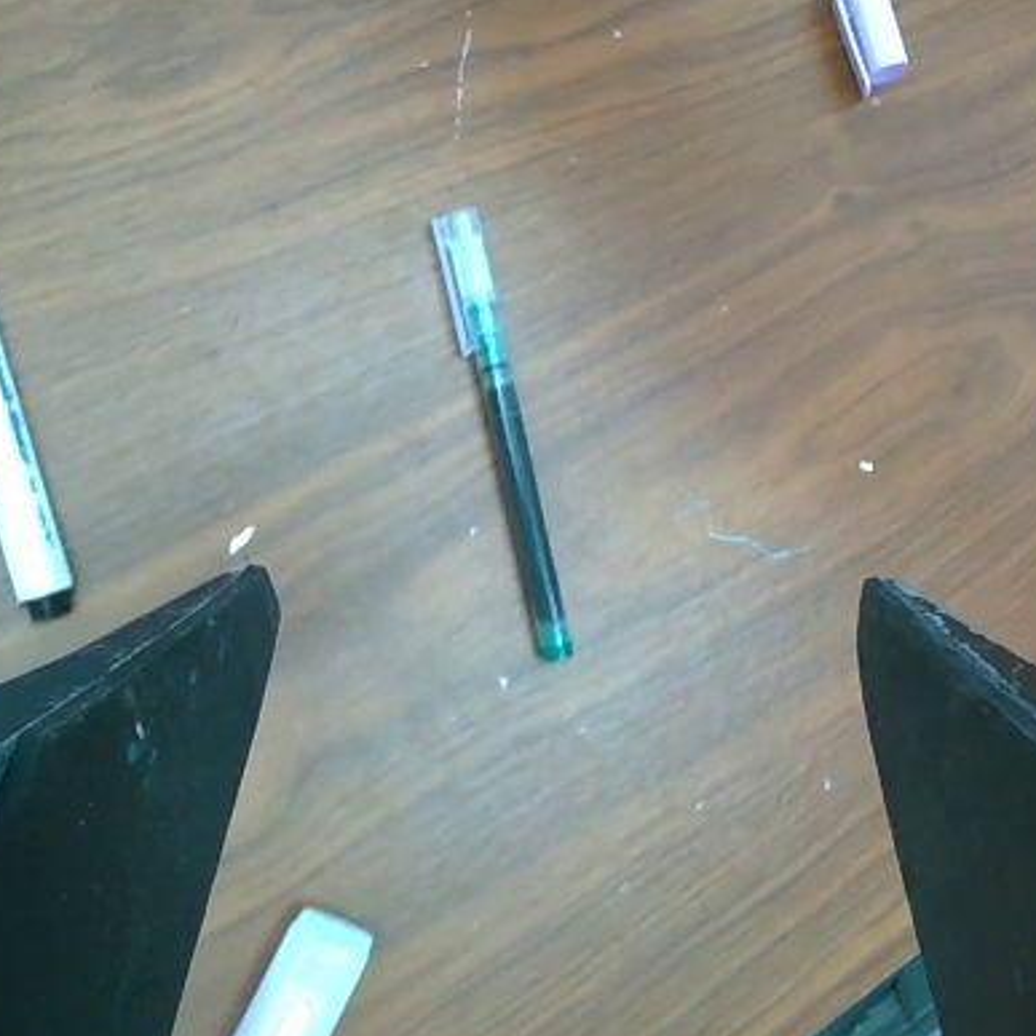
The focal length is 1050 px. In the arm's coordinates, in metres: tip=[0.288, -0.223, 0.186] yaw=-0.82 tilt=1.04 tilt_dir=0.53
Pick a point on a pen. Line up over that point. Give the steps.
Pen: at (475, 303)
Spot straight below the gripper: (379, 593)
Gap right in the image ≈ 0.025 m
Gap up in the image ≈ 0.088 m
Image right, in the arm's axes = (cos(yaw), sin(yaw)) = (cos(-0.82), sin(-0.82)) = (0.682, -0.731)
Image up, in the arm's axes = (-sin(yaw), cos(yaw)) = (0.731, 0.682)
Move = gap right × image right + gap up × image up = 0.025 × (0.682, -0.731) + 0.088 × (0.731, 0.682) = (0.081, 0.042) m
New position = tip + move = (0.288, -0.223) + (0.081, 0.042) = (0.369, -0.181) m
Length of the move = √(0.081² + 0.042²) = 0.091 m
Lined up already (within 0.02 m)? 0.091 ≥ 0.02, so no
